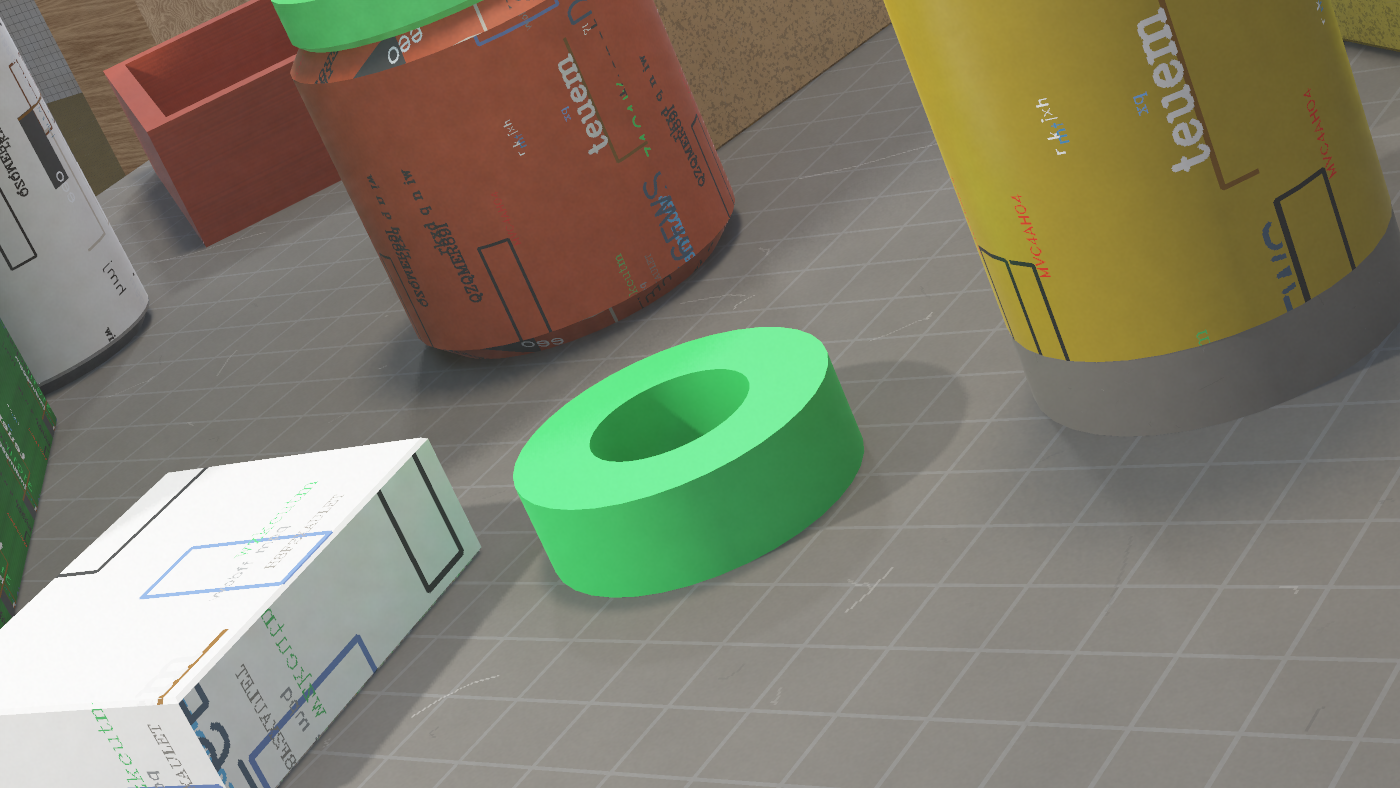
- How far away does the point at x=587, y=529 sit from the point where this was shot? Answer in a sentence.
- The point at x=587, y=529 is at a depth of 432 millimeters.
- Estimate the distance from the camera to the tray at x=231, y=131. Answer in a sentence.
- Looking through the camera, the tray at x=231, y=131 is about 746 millimeters away.
- please estimate depth for the point at x=453, y=339
Answer in a sentence.
- The range from the camera to the point at x=453, y=339 is 564 millimeters.
- Check which of the point at x=349, y=410 and the point at x=846, y=52 is farther from the camera. Answer in a sentence.
- Out of the point at x=349, y=410 and the point at x=846, y=52, the one further from the camera is the point at x=846, y=52.
